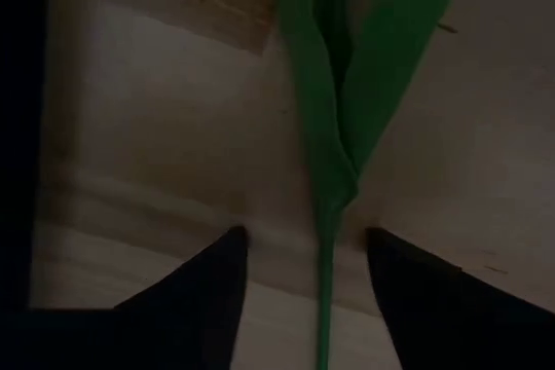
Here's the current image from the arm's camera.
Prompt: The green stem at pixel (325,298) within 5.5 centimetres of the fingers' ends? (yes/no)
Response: yes

